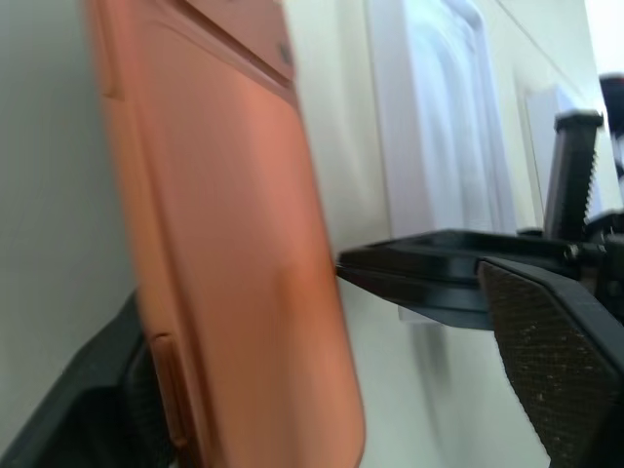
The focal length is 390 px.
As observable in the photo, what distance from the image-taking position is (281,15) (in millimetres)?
135

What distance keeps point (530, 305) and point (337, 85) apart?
0.405 ft

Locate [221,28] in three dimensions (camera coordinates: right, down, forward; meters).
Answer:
(-0.024, -0.055, 0.101)

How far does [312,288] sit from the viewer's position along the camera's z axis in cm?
11.9

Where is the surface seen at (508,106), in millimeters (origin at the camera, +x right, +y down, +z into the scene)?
(160, -106, 310)

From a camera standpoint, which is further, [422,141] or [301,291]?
[422,141]

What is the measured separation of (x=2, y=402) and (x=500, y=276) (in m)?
0.105

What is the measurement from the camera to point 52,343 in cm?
7.8

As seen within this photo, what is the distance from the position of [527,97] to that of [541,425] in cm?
36.2

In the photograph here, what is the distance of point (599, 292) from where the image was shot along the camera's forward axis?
121mm

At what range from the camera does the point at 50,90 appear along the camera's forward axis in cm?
8.3

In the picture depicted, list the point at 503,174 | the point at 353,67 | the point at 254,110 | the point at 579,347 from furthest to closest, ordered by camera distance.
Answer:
the point at 503,174
the point at 353,67
the point at 254,110
the point at 579,347

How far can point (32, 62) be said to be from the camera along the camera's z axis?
8.1 centimetres

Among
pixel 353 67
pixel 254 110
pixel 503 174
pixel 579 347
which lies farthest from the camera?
pixel 503 174

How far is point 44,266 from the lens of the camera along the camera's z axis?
7.9cm

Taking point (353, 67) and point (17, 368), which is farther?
point (353, 67)

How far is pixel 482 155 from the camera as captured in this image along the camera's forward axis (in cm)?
25.2

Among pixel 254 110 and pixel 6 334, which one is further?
pixel 254 110

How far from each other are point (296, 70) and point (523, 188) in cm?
23.2

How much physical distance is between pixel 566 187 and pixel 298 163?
106 millimetres

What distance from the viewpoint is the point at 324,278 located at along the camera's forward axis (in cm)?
12.7

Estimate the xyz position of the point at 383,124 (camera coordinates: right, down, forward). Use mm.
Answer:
(34, -53, 183)

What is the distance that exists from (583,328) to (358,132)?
0.126 meters
